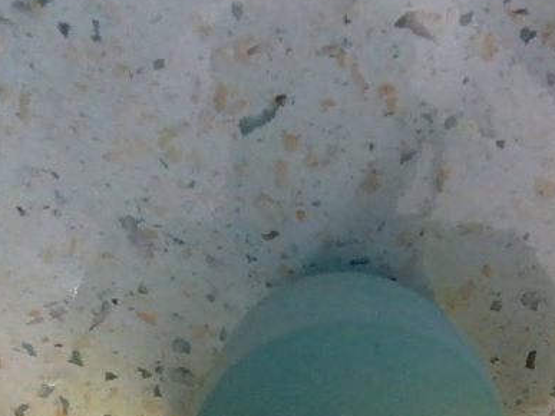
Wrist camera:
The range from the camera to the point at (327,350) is 6.6 cm.
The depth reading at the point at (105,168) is 8.4 cm.
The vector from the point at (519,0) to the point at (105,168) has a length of 6.3 cm.
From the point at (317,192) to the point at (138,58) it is 3.1 cm.
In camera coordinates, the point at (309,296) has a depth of 7.5 cm.
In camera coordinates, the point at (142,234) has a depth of 8.5 cm.
